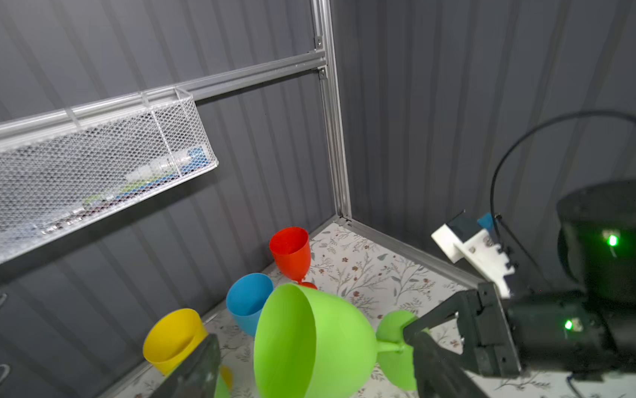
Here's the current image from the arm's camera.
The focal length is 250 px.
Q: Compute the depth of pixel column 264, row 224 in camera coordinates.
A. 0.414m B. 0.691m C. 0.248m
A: B
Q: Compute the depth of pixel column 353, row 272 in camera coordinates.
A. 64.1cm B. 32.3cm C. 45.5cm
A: A
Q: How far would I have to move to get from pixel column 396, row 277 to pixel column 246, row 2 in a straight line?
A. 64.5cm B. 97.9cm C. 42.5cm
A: A
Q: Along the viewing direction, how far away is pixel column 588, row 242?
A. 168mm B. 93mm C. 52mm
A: A
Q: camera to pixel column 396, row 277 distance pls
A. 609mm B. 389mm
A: A
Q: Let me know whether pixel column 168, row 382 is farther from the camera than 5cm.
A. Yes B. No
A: A
